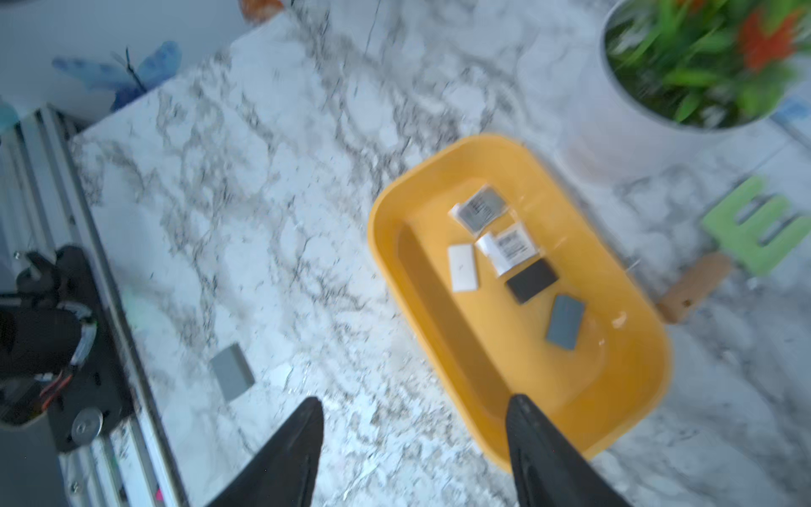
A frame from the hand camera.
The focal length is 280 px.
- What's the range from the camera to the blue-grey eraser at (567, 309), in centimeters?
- 27.0 centimeters.
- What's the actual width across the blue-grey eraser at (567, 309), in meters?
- 0.028 meters.
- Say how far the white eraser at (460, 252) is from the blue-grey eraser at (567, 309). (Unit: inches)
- 4.4 inches.
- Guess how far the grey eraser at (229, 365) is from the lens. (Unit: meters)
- 0.284 meters.
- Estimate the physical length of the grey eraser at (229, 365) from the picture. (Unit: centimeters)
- 4.5 centimeters.
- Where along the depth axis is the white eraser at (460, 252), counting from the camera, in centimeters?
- 29.3 centimeters.
